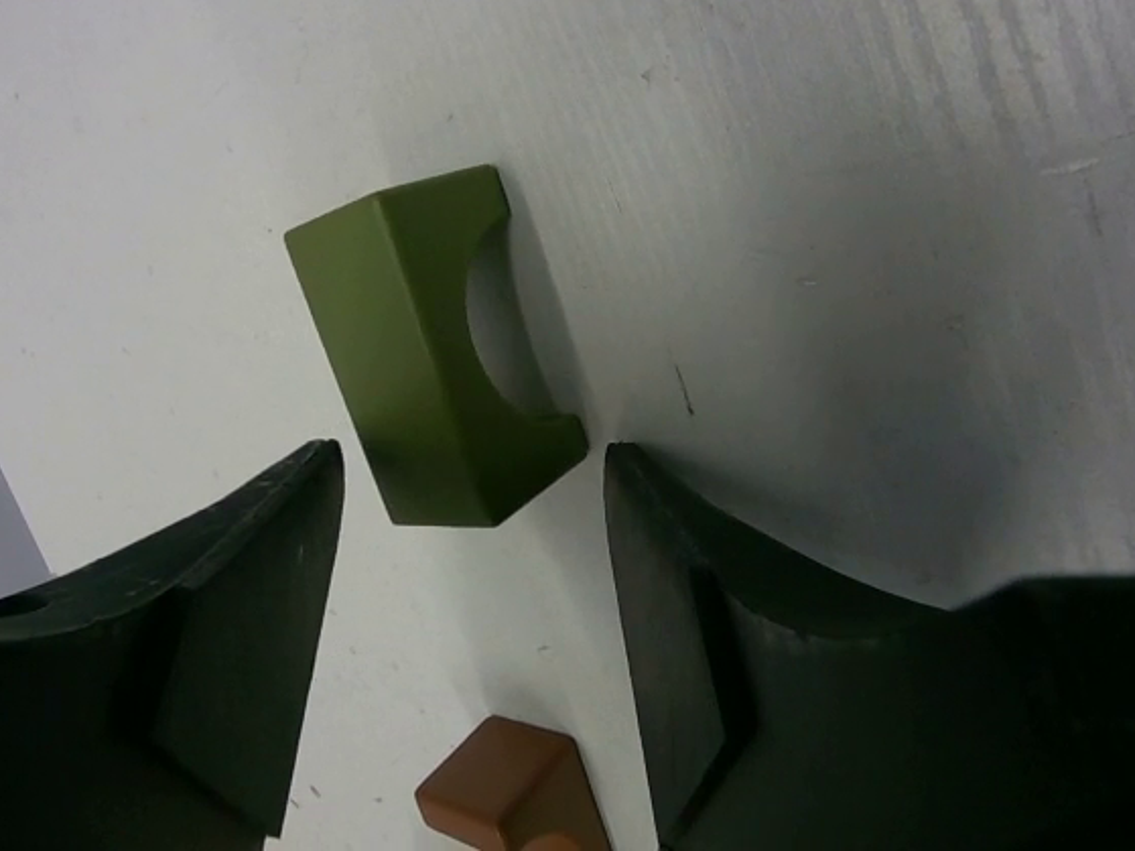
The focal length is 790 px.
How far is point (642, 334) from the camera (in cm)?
14.8
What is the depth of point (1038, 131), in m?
0.100
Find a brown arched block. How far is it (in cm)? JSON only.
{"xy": [510, 791], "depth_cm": 17.9}
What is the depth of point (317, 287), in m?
0.142
